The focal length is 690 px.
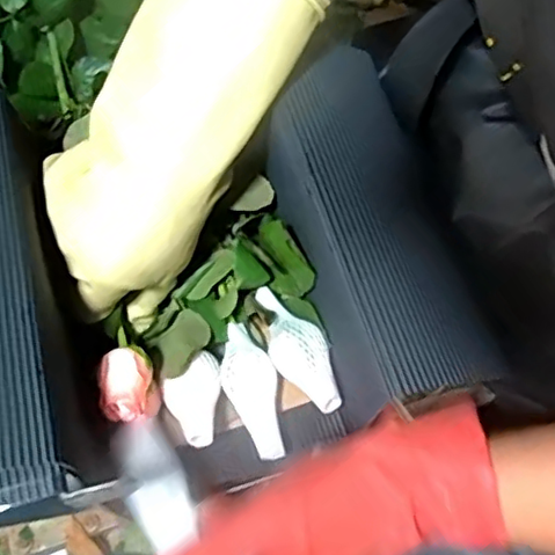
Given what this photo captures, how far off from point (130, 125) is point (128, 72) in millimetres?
33

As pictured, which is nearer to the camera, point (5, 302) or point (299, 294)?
point (5, 302)

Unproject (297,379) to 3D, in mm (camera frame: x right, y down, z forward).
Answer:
(11, 58, 404)

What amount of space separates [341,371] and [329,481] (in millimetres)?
78

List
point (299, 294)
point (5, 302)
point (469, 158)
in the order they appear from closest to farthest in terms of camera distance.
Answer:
point (5, 302) < point (469, 158) < point (299, 294)

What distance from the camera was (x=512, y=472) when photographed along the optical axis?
34.7 cm

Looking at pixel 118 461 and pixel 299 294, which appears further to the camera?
pixel 299 294

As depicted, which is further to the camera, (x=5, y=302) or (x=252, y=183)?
(x=252, y=183)

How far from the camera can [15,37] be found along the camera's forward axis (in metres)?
0.472

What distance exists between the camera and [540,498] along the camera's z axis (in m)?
0.336

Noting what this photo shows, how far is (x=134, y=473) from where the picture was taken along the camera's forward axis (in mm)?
360

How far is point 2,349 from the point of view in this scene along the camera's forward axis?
0.986 feet

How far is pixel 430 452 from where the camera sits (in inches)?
13.33

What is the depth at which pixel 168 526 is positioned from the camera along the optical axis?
34.6 centimetres

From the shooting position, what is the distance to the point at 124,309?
0.416m

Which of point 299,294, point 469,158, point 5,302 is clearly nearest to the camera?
point 5,302

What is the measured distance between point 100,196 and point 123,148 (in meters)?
0.029

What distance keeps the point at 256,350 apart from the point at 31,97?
23.9 cm

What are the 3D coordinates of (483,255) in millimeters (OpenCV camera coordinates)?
(99, -11, 342)

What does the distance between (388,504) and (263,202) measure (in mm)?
188

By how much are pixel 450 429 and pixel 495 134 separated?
0.470 ft

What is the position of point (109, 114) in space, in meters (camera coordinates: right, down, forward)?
(-0.093, -0.090, 0.373)

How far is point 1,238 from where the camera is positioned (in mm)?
321
